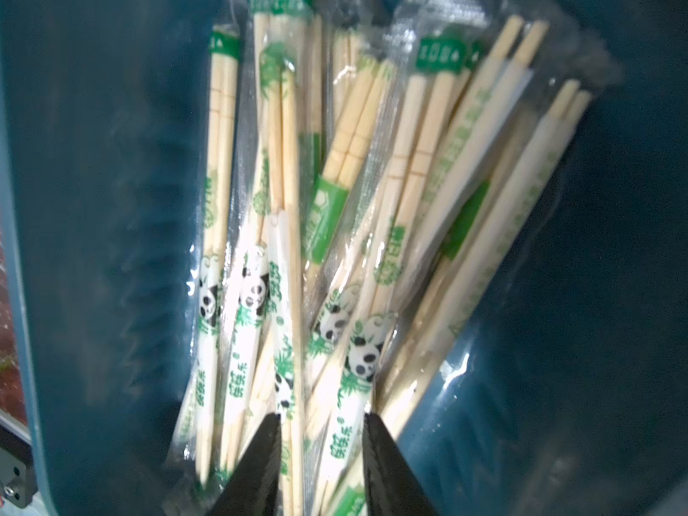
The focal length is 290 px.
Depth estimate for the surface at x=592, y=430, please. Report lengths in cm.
8.0 cm
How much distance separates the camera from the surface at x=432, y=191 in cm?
9.0 cm
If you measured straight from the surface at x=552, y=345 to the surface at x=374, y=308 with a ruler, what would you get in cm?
5.7 cm
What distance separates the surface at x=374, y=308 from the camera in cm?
9.9 cm
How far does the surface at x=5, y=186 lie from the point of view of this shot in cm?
6.4 cm
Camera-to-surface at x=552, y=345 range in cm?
9.8 cm
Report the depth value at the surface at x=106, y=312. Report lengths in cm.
9.8 cm
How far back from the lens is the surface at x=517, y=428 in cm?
10.4 cm
